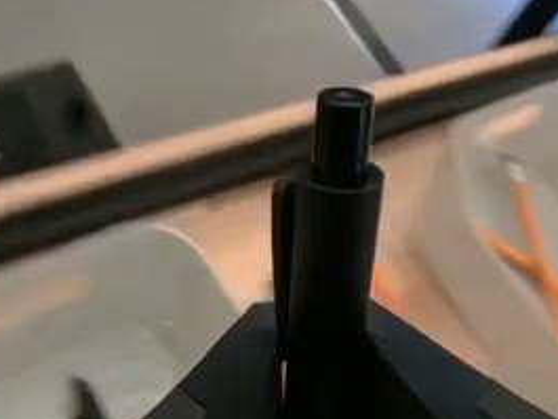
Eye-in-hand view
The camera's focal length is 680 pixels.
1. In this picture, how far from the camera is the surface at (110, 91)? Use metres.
It's about 1.487 metres away.
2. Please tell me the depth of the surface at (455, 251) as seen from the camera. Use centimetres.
37.4 centimetres from the camera.
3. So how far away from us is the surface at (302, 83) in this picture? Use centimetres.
I'd say 165.9 centimetres.
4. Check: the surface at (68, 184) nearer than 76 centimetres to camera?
yes
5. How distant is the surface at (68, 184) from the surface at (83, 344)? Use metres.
approx 0.085 metres
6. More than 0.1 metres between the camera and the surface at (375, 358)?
no
